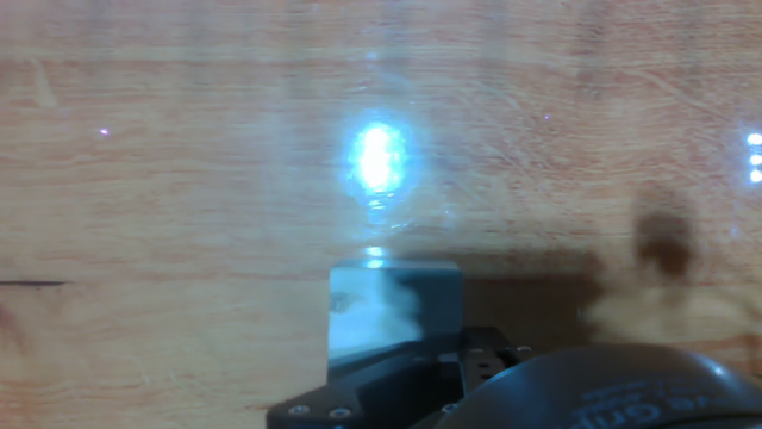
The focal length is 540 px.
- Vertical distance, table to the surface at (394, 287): 8.0 centimeters
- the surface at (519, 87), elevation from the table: 0.0 centimeters
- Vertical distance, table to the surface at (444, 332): 8.0 centimeters
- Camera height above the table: 25.0 centimeters
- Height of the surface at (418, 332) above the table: 8.1 centimeters
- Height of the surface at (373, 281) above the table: 8.0 centimeters
